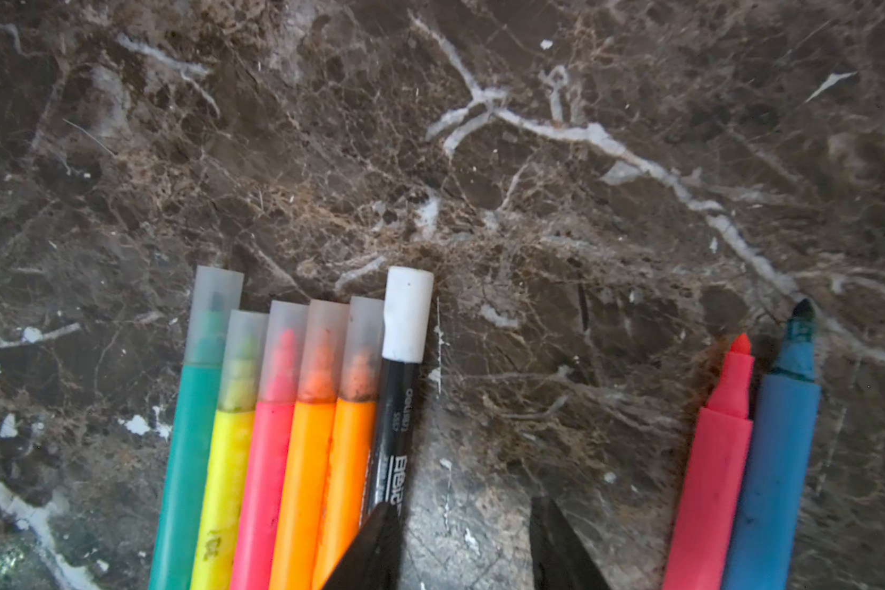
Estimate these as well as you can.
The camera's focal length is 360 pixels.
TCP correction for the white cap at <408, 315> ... Left 21 millimeters and up 31 millimeters.
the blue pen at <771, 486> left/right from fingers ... Right 99 millimeters.
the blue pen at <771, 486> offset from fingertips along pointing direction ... 19 millimeters.
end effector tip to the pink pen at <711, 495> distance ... 83 millimeters.
